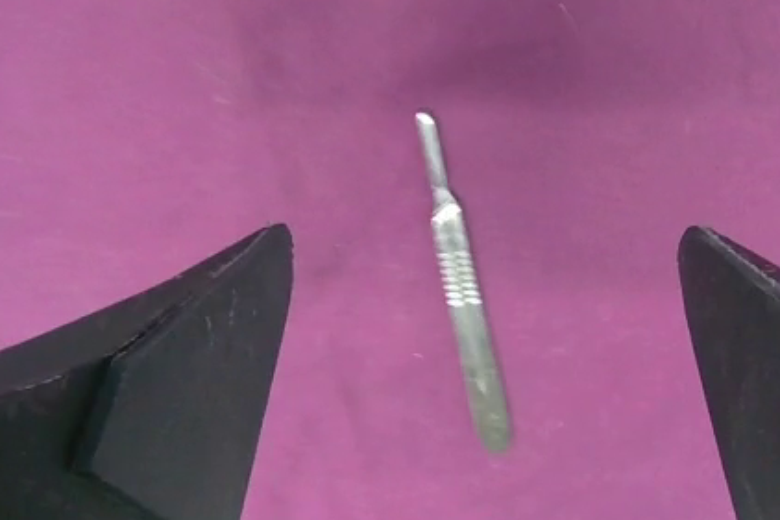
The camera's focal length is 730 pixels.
(1) Robot, how far are your fingertips from the thin silver instrument in inches? Just the number.
Solution: 3.2
